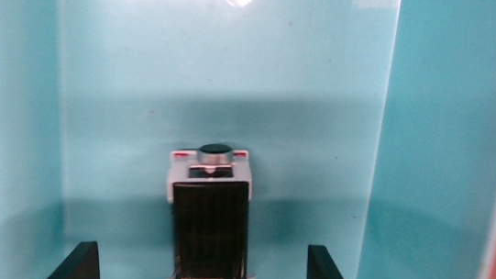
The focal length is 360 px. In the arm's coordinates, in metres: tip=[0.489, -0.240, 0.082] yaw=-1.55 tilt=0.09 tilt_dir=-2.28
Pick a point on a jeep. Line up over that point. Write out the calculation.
Jeep: pixel (210, 243)
Going straight down, the gripper lands at: (205, 217)
Offset right in the image ≈ 0.003 m
Offset up in the image ≈ -0.017 m
Image right, in the arm's axes = (cos(yaw), sin(yaw)) = (cos(-1.55), sin(-1.55)) = (0.021, -1.000)
Image up, in the arm's axes = (-sin(yaw), cos(yaw)) = (1.000, 0.021)
Move = offset right × image right + offset up × image up = 0.003 × (0.021, -1.000) + (-0.017) × (1.000, 0.021) = (-0.017, -0.003) m
New position = tip + move = (0.489, -0.240) + (-0.017, -0.003) = (0.472, -0.243) m
Distance to move = √((-0.017)² + (-0.003)²) = 0.017 m
Lined up before moving (within 0.02 m)? 0.017 < 0.02, so yes
